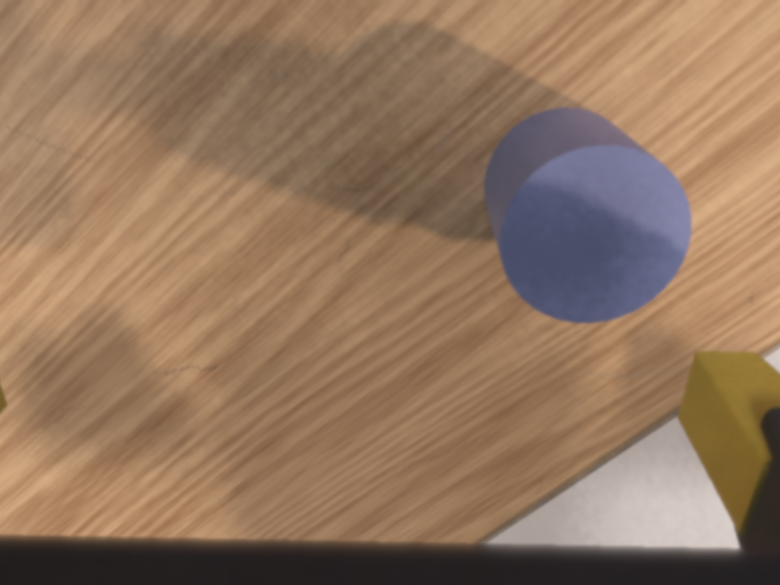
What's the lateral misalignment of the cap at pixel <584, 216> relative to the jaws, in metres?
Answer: Roughly 0.035 metres to the right for the cap at pixel <584, 216>.
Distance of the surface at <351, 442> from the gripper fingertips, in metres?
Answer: The surface at <351, 442> is 0.054 metres away.
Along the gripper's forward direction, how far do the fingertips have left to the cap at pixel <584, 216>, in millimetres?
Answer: 9 millimetres forward.
